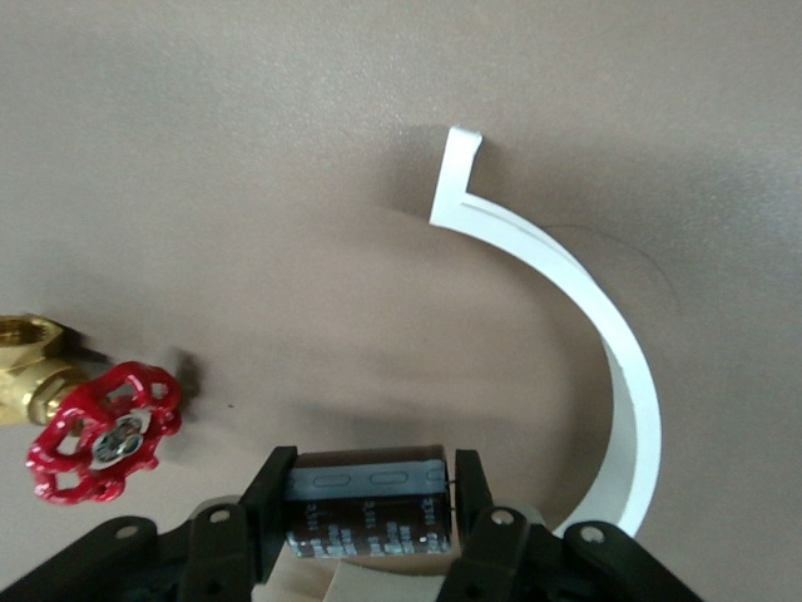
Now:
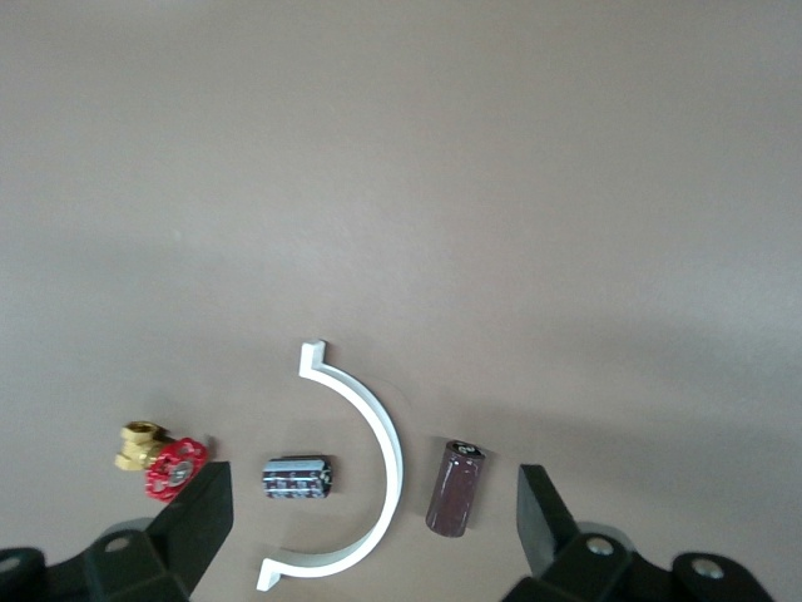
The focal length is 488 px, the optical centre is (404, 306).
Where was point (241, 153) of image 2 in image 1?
out of view
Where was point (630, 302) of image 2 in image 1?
out of view
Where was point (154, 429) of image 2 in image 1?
[51, 334]
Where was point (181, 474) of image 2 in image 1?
[121, 446]
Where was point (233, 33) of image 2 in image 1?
out of view
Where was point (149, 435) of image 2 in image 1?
[38, 350]
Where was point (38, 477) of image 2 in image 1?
out of view
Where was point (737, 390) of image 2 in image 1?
out of view
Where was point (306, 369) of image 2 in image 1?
[447, 208]
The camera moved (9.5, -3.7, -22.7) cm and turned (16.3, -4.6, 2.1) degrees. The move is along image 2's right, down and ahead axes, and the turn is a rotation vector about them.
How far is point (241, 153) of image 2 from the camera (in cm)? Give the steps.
In image 1: out of view, so can't triangulate
Depth by eye: about 39.0 cm
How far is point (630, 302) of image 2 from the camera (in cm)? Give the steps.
In image 1: out of view, so can't triangulate
Depth by eye: about 33.8 cm
